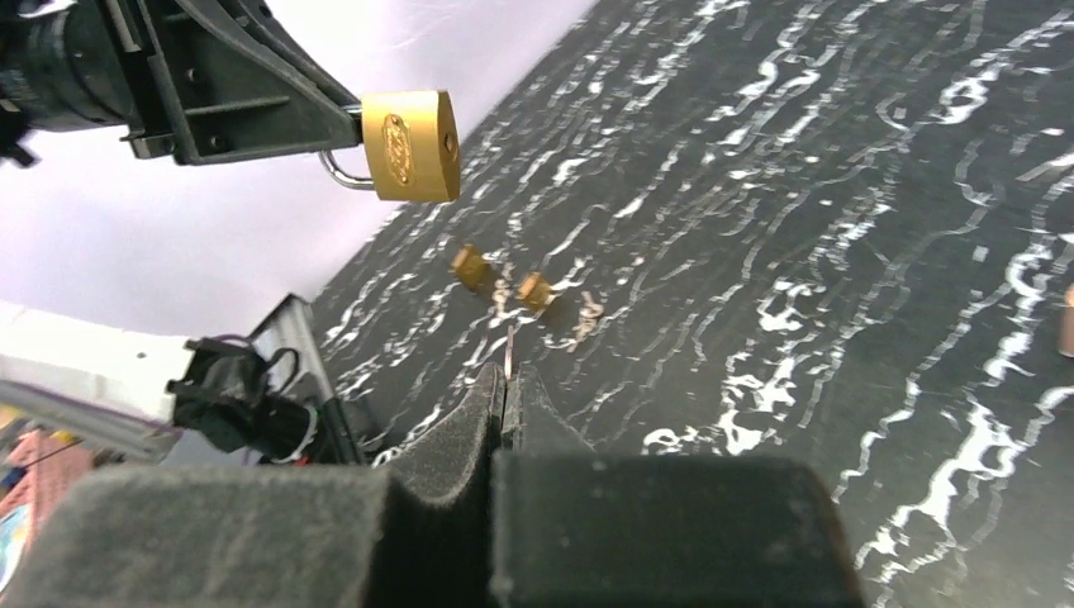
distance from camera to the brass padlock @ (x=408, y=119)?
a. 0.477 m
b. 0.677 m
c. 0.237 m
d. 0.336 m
c
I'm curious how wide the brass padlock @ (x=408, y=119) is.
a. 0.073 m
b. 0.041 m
b
